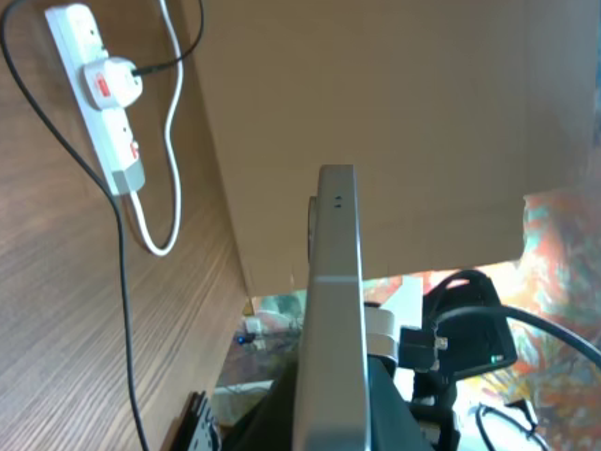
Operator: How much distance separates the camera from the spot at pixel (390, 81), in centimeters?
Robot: 86.0 cm.
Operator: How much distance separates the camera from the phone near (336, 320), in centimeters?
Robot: 7.7 cm.
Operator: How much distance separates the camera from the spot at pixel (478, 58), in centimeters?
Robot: 83.2 cm.
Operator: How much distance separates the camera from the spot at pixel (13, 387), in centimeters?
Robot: 36.4 cm.
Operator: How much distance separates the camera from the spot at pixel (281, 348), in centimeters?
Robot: 271.7 cm.
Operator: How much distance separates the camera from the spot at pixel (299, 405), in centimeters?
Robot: 6.4 cm.
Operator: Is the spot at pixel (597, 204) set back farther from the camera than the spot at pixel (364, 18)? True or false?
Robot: True.
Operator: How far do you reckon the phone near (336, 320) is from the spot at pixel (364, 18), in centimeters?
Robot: 85.4 cm.
